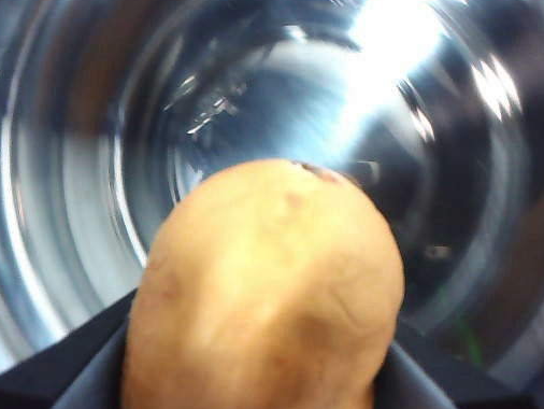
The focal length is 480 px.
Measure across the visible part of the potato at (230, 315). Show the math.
Physical size ≈ 5.0 cm
Edge pixels: (134, 303), (391, 336)
Apparent size = √((391 - 134)² + (336 - 303)²) = 259 px
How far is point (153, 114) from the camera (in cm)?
24.9
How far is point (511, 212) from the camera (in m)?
0.195
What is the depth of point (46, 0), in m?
0.191
